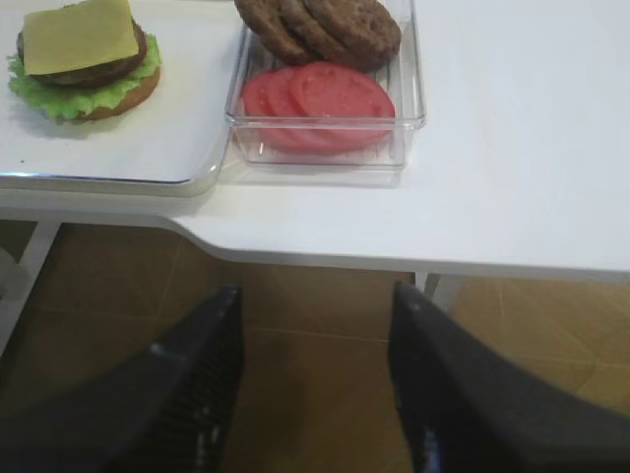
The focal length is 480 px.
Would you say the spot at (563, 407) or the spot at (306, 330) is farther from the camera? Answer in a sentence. The spot at (306, 330) lies farther out.
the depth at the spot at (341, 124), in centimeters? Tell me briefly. 31.5 centimetres from the camera.
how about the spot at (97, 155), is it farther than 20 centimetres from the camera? yep
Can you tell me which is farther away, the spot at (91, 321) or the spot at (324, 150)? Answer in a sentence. That would be the spot at (91, 321).
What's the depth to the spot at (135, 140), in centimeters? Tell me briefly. Roughly 37.1 centimetres from the viewpoint.
